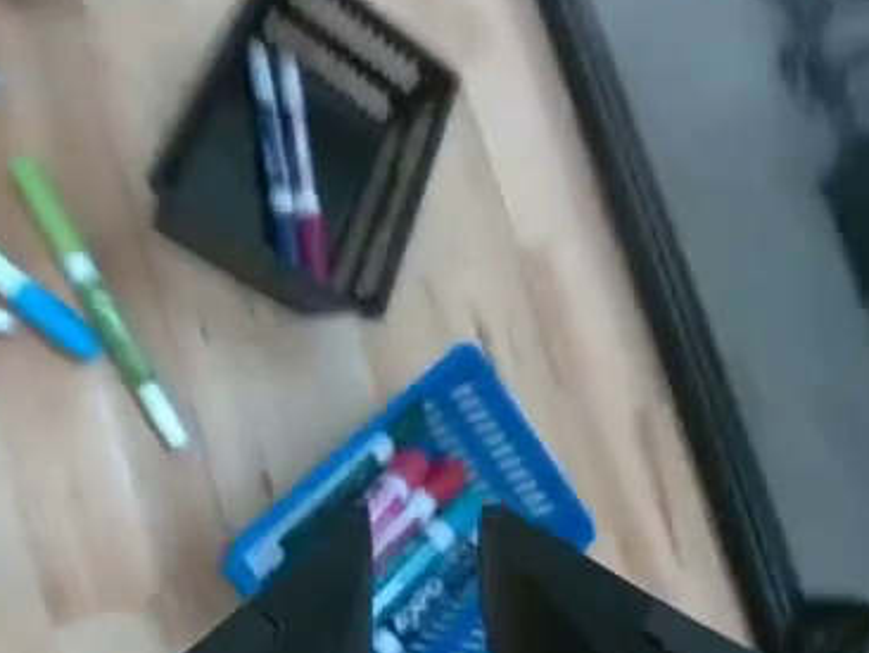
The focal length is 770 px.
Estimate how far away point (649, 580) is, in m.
0.459
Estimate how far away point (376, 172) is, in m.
0.405
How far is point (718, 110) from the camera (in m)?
2.284
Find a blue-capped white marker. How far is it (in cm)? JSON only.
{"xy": [29, 298], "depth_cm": 30.1}
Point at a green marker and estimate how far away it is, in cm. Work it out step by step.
Position in the image: (67, 248)
Edges: (20, 160), (177, 447)
Size in pixels = sqrt((177 - 20)^2 + (447 - 160)^2) = 327 px
Actual size: about 13.4 cm
Distance = focal length * actual size / size in pixels = 770 * 13.4 / 327 = 31.6 cm
